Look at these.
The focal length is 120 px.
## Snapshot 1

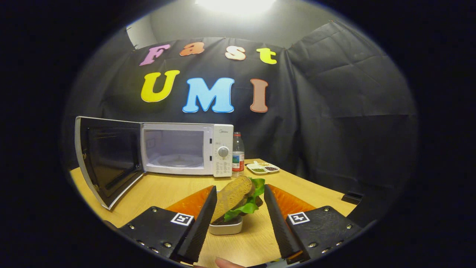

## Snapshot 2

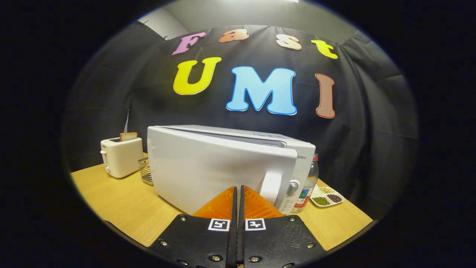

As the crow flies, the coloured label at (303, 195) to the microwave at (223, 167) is 249 mm.
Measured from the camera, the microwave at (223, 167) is 158 mm away.
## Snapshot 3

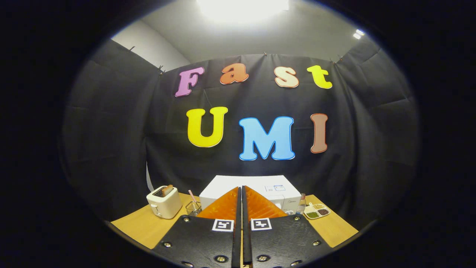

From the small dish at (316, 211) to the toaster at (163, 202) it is 818 mm.
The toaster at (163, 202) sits 417 mm from the camera.
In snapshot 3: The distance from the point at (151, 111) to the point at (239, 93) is 778 mm.
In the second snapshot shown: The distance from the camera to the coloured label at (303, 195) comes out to 260 mm.
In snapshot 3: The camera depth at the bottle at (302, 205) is 392 mm.
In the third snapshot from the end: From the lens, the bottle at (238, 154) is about 508 mm away.
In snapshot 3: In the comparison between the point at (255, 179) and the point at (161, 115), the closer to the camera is the point at (255, 179).
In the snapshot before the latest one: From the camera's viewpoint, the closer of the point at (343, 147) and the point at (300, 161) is the point at (300, 161).
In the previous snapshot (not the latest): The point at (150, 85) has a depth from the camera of 616 mm.
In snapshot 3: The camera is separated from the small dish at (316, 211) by 477 mm.
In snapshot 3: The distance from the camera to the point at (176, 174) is 808 mm.
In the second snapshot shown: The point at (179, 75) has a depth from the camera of 596 mm.
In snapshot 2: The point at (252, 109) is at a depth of 565 mm.
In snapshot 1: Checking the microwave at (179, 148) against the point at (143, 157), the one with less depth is the point at (143, 157).
